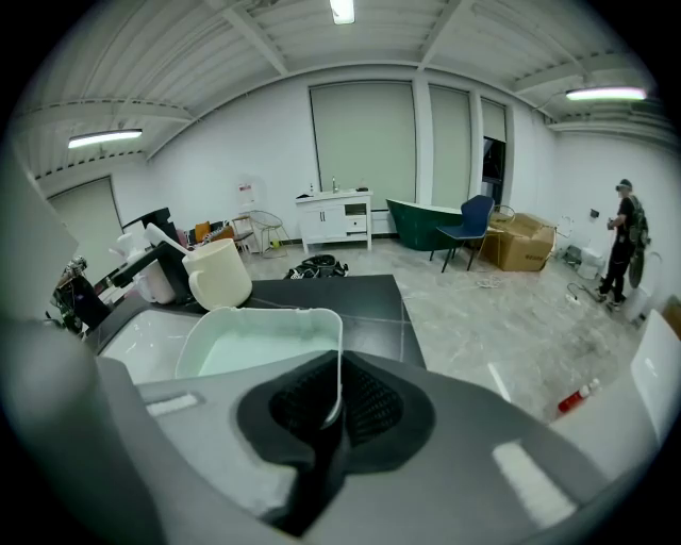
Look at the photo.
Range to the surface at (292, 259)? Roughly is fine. Approximately 223 centimeters
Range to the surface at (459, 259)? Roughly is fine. Approximately 178 centimeters
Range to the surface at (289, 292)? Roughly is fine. Approximately 26 centimeters
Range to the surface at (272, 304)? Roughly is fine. Approximately 23 centimeters
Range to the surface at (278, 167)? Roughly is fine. Approximately 221 centimeters
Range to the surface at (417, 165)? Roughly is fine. Approximately 214 centimeters
